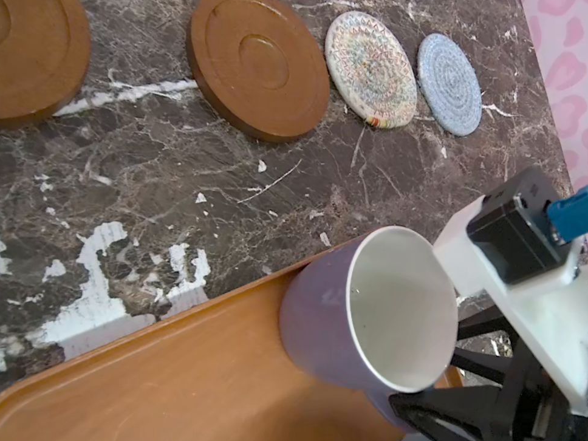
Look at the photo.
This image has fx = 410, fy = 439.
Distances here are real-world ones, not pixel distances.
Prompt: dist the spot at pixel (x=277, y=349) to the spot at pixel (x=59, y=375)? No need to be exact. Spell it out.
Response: twelve centimetres

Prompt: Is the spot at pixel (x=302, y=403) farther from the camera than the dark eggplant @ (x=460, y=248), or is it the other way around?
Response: not in frame

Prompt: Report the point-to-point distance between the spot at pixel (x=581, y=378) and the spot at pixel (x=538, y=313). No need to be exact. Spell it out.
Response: three centimetres

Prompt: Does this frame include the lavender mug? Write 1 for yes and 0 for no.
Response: 1

